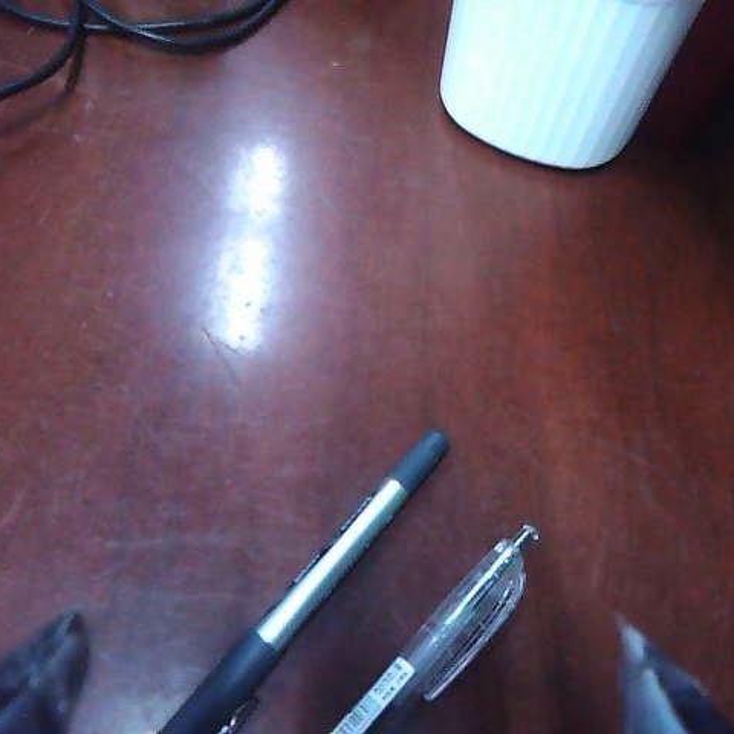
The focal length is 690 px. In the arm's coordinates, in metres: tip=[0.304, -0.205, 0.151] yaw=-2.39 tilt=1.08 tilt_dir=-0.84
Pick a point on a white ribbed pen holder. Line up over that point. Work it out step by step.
White ribbed pen holder: pixel (551, 80)
Spot straight below the gripper: (361, 727)
Error right in the picture ≈ 0.057 m
Error up in the picture ≈ 0.211 m
Picture right, in the arm's axes = (cos(yaw), sin(yaw)) = (cos(-2.39), sin(-2.39)) = (-0.731, -0.683)
Picture up, in the arm's axes = (-sin(yaw), cos(yaw)) = (0.683, -0.731)
Move = error right × picture right + error up × picture up = 0.057 × (-0.731, -0.683) + 0.211 × (0.683, -0.731) = (0.102, -0.193) m
New position = tip + move = (0.304, -0.205) + (0.102, -0.193) = (0.406, -0.398) m
Distance to move = √(0.102² + (-0.193)²) = 0.218 m
Already lined up (within 0.02 m)? 0.218 ≥ 0.02, so no
